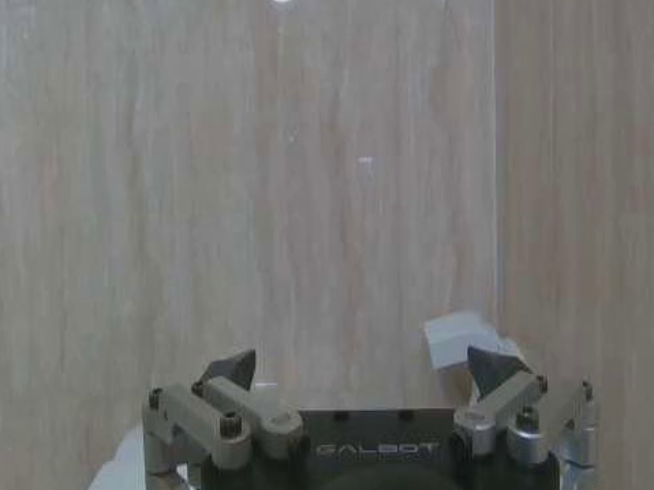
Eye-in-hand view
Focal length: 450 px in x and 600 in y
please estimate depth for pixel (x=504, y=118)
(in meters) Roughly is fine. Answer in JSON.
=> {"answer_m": 0.78}
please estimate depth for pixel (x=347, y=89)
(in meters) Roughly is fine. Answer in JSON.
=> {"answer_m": 0.84}
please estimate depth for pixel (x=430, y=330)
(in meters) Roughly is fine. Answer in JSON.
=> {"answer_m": 0.77}
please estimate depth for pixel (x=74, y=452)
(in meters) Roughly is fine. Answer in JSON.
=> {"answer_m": 0.93}
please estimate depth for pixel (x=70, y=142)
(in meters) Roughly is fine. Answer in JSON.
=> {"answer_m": 0.89}
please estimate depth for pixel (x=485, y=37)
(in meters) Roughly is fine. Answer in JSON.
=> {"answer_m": 0.82}
